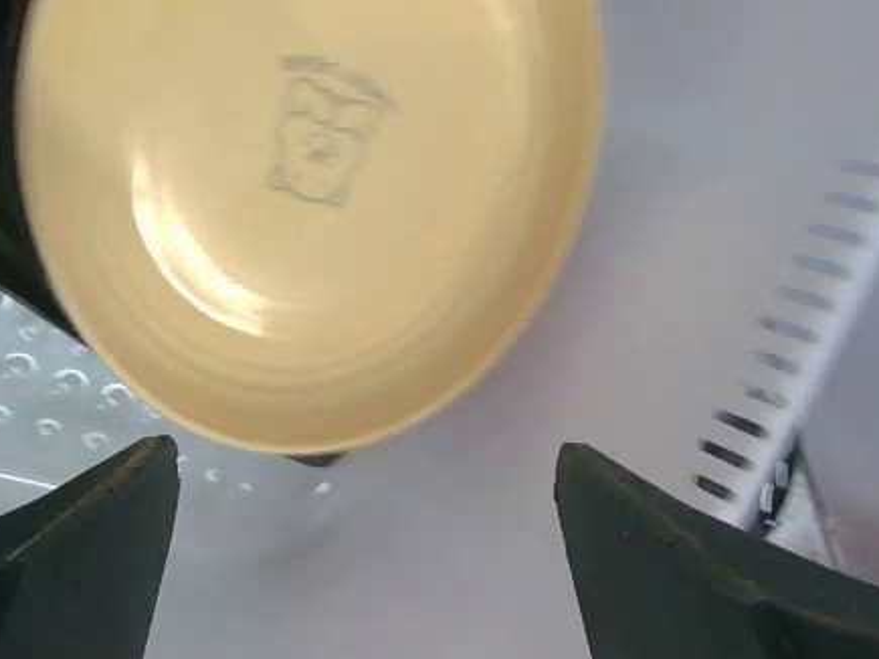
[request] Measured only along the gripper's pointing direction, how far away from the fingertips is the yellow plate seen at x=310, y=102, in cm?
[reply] around 13.6cm
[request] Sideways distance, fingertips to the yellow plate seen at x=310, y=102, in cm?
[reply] left 1.9cm
